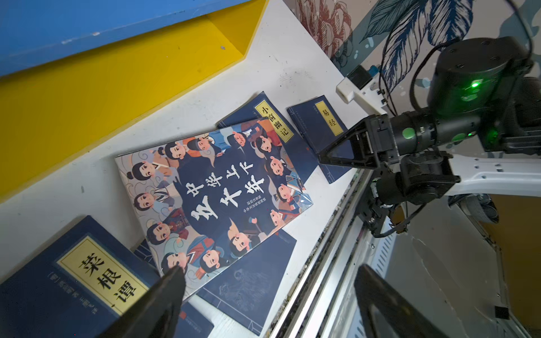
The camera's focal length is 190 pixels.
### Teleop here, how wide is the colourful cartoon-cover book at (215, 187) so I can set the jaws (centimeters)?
Roughly 23.2 cm.

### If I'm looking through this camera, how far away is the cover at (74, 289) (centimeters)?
Roughly 18.9 cm.

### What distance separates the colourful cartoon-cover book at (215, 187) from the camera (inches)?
Roughly 10.5 in.

